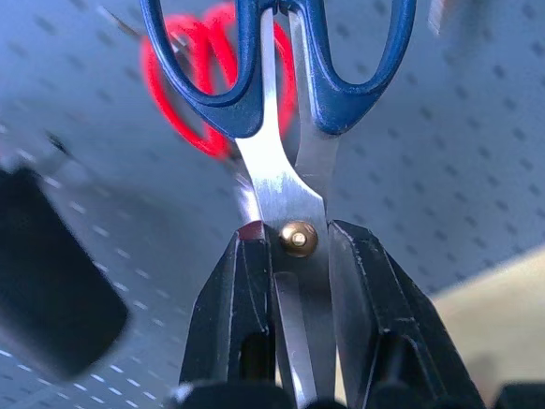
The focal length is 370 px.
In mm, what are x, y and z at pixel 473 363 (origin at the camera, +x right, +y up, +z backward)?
(141, -112, -259)

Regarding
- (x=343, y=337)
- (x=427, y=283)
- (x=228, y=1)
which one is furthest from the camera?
(x=427, y=283)

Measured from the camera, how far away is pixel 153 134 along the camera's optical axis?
0.232 m

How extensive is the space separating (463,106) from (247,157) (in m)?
0.194

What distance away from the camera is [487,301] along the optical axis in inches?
11.25

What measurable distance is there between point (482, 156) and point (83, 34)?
26.2cm

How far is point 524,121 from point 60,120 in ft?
0.976

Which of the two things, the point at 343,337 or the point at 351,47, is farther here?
the point at 351,47

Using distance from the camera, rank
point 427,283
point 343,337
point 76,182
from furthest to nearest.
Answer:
point 427,283 > point 76,182 > point 343,337

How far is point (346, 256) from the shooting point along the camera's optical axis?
0.086 metres

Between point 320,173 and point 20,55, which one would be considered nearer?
point 320,173

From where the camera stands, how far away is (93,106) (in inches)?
8.84

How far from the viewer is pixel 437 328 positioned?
0.066 m

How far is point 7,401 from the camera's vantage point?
1.136ft

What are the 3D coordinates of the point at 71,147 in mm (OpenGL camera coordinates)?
(-130, 37, -236)

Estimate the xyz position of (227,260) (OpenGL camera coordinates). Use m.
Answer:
(-0.010, -0.013, -0.083)

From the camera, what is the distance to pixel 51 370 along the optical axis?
8.05 inches

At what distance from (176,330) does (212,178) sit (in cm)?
15.0

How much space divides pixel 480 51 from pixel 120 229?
263 mm

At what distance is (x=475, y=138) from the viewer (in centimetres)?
24.4

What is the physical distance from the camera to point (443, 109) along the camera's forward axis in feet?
0.768

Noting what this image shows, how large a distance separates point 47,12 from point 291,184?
19.7cm

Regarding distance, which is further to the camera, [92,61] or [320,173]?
[92,61]
